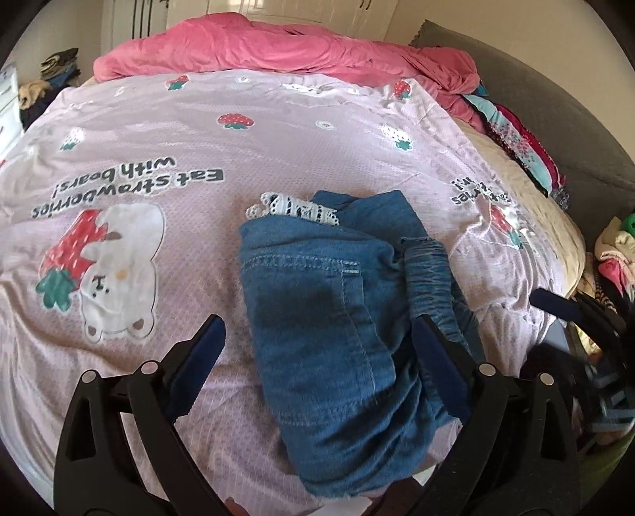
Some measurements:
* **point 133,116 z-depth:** 27.9 centimetres.
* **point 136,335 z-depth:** 12.8 centimetres.
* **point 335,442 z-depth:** 9.3 centimetres.
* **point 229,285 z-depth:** 17.4 centimetres.
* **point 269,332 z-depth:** 12.7 centimetres.
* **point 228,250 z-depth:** 19.3 centimetres.
